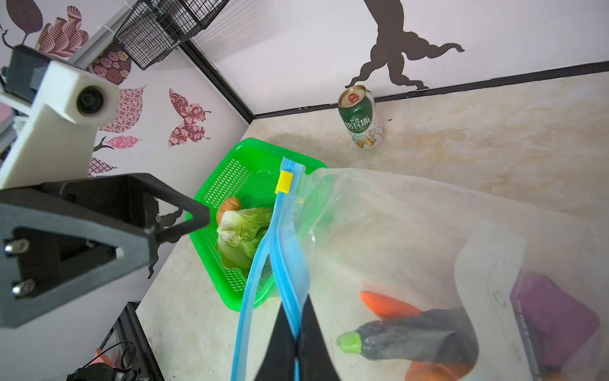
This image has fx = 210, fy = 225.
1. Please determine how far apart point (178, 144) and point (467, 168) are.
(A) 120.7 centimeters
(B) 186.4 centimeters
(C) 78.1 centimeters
C
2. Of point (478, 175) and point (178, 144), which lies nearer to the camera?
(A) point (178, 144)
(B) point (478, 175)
B
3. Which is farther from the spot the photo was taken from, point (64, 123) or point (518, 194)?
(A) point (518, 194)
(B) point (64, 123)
A
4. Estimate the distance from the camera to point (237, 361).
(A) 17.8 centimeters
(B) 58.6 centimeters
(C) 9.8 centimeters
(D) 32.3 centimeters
C
